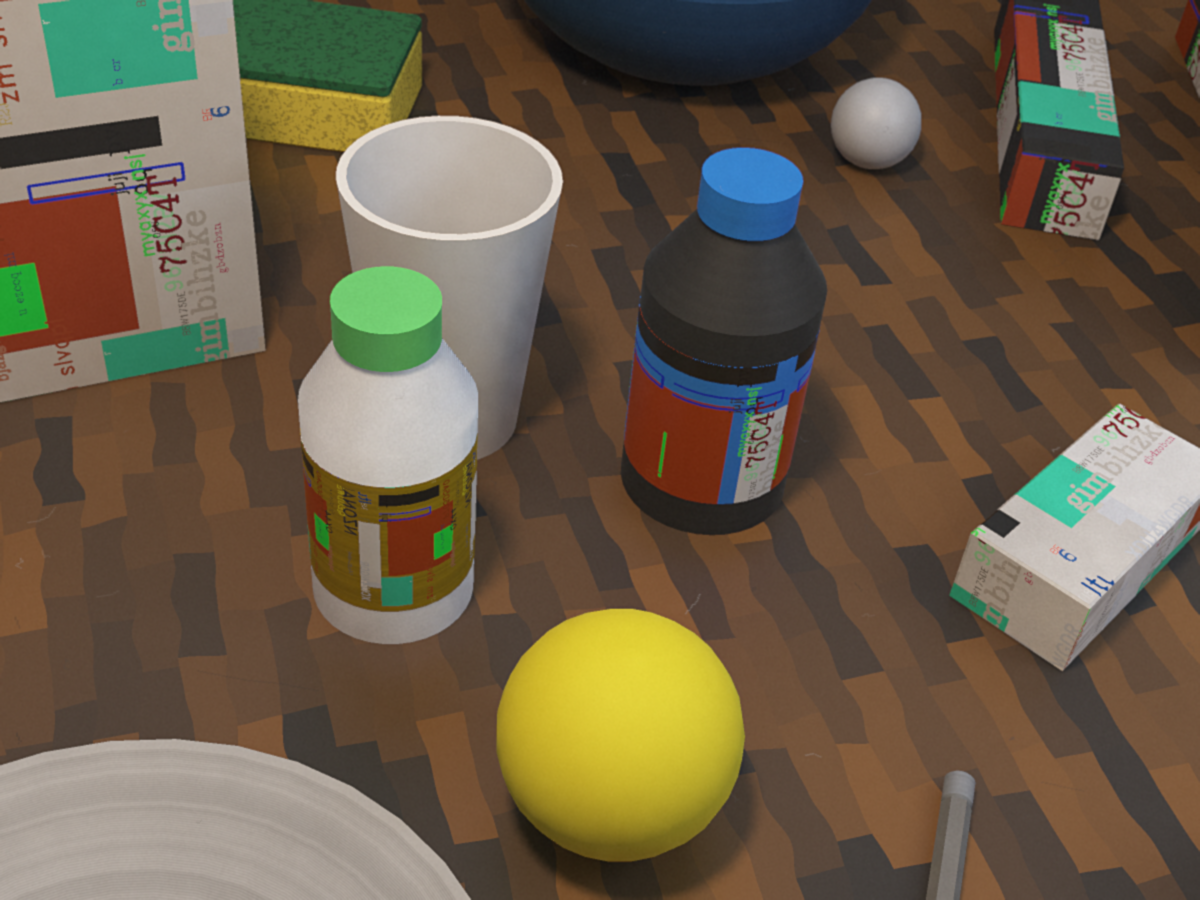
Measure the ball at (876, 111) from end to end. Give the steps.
Real span ≈ 3.9 cm
Opposite edges: (876, 78), (876, 168)
Span in the image = 168 - 78 = 90 px
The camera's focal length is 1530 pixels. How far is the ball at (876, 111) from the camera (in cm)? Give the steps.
Distance from the camera = focal length * real span / span in the image = 1530 * 3.9 / 90 = 66.3 cm
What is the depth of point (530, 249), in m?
0.475
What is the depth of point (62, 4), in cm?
45.4
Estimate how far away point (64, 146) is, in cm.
48.4
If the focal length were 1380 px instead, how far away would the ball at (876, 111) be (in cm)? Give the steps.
Distance from the camera = focal length * real span / span in the image = 1380 * 3.9 / 90 = 59.8 cm
